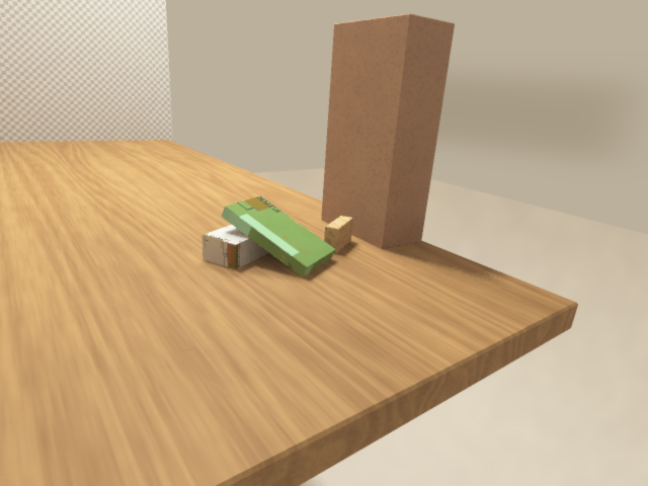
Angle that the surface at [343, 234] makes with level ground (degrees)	90
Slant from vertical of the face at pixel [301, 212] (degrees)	90
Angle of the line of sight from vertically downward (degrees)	70
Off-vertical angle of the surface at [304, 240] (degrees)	67
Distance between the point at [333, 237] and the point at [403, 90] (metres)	0.172
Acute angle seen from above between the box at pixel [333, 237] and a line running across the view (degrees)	68
